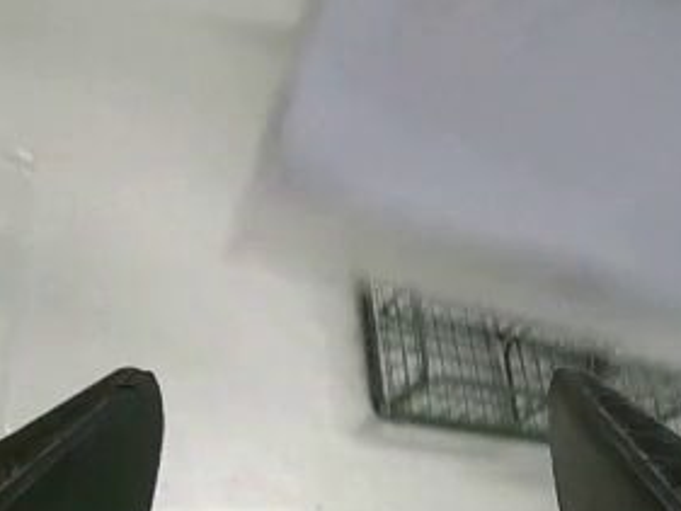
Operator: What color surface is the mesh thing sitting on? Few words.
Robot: on a whitish surface
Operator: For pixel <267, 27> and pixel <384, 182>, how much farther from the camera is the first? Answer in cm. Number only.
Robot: 36.9
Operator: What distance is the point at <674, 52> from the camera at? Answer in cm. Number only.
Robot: 24.6
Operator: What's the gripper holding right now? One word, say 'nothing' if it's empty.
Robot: Nothing
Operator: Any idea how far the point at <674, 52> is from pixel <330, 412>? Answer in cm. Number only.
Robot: 28.8
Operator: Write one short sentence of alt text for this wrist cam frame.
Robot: A blurry view past two dark gripper fingers shows a green wire mesh object and a pale lavender sheet-like item over a white surface.
